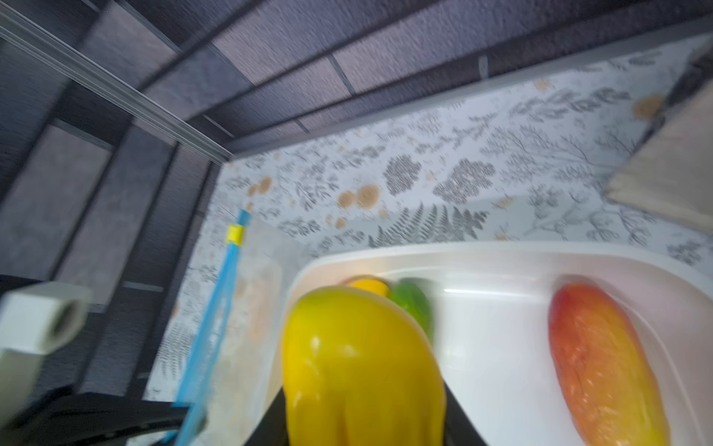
Seen from the camera, the surface at (295,35) lies at a depth of 376 mm.
Checking the surface at (165,390) against the surface at (627,396), the farther from the camera turns out to be the surface at (165,390).
Looking through the camera, the surface at (276,423) is about 63 mm away.
The estimated depth of the surface at (635,236) from the camera is 226 mm.
The surface at (627,396) and the surface at (107,254) are 764 mm apart.
